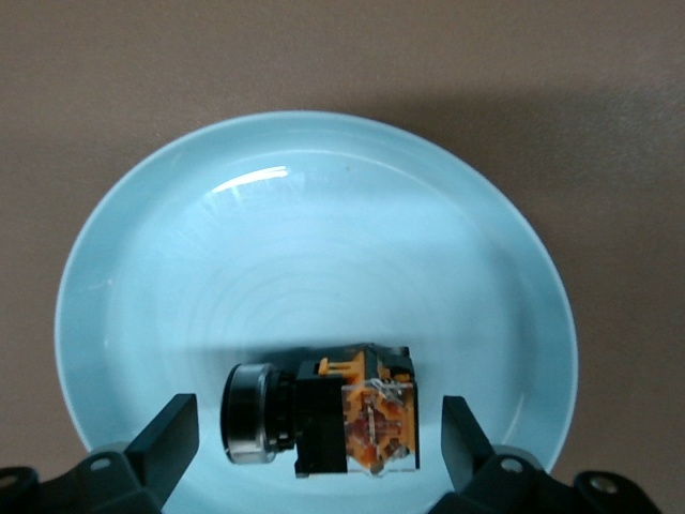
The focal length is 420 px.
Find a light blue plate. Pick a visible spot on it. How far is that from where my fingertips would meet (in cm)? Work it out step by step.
Where the fingertips would meet: at (319, 418), depth ≈ 16.4 cm
Light blue plate: at (279, 230), depth ≈ 14.6 cm
Forward = object depth - fingertip depth = 14.6 - 16.4 = -1.8 cm
Right of the fingertips ≈ -1.3 cm
Down from the fingertips ≈ -7.3 cm
Total distance = √(forward² + right² + down²) = √((-1.8)² + (-1.3)² + (-7.3)²) = 7.6 cm
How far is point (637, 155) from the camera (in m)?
0.14
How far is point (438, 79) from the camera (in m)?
0.14
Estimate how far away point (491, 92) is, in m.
0.14
